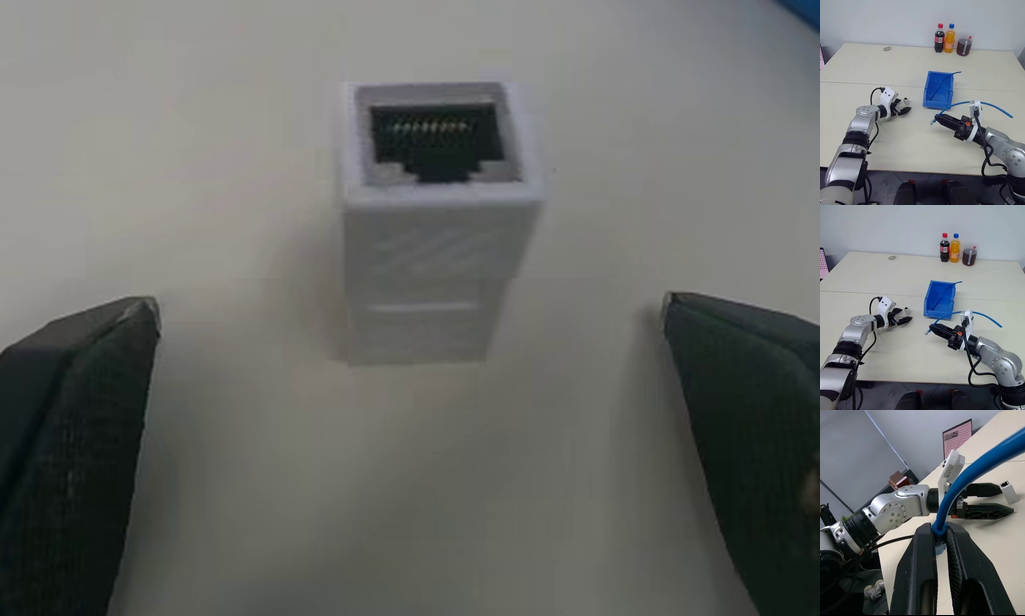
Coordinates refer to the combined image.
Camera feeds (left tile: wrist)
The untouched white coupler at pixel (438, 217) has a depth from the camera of 8.2 centimeters.
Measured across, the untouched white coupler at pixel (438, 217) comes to 2.0 centimeters.
